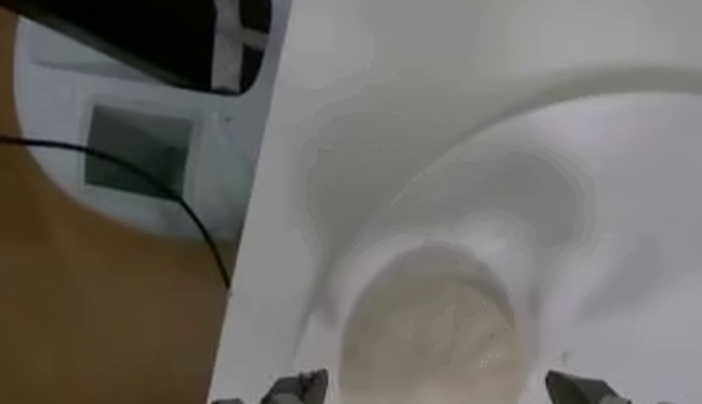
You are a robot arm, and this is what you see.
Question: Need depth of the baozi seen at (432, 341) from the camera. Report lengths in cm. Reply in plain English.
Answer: In this image, the depth of the baozi seen at (432, 341) is roughly 22.0 centimetres.

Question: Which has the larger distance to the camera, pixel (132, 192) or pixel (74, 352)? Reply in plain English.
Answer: Of pixel (132, 192) and pixel (74, 352), the camera is farther from pixel (74, 352).

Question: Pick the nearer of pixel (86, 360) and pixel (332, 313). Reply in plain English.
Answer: Between pixel (332, 313) and pixel (86, 360), the nearer to the camera turns out to be pixel (332, 313).

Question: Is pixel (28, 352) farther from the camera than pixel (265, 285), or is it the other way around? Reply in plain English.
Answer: Of pixel (28, 352) and pixel (265, 285), the more remote from the camera is pixel (28, 352).

